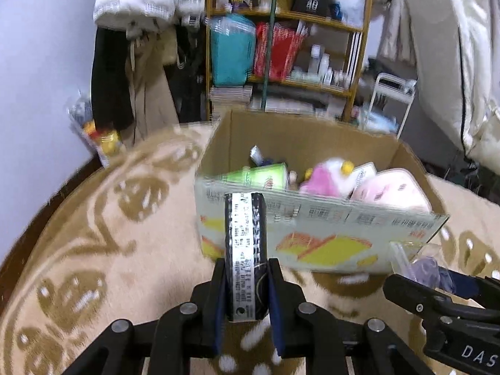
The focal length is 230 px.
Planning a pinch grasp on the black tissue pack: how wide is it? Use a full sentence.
The real width of the black tissue pack is roughly 0.8 inches.

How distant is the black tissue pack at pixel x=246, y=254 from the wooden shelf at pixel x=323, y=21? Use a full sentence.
Measured point to point, the wooden shelf and the black tissue pack are 41.1 inches apart.

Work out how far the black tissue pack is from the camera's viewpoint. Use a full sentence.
The depth at the black tissue pack is 4.1 inches.

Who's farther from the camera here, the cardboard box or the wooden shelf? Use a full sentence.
Of the cardboard box and the wooden shelf, the one with the larger depth is the wooden shelf.

